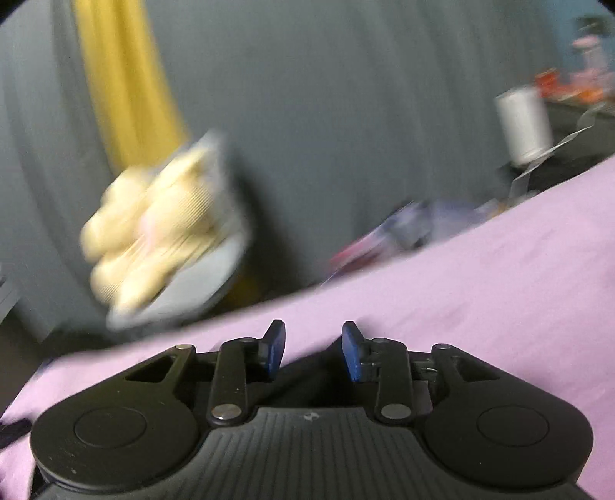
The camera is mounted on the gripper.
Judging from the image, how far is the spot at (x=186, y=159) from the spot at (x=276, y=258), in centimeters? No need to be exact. Approx. 49 cm.
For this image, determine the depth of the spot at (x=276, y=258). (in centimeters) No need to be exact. Approx. 102 cm.
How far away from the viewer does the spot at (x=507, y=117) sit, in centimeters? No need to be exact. Approx. 57 cm.
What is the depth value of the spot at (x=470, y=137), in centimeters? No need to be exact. Approx. 89 cm.
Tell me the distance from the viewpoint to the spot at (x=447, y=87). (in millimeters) Approx. 794 mm.
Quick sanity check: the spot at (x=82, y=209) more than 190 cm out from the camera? Nope.
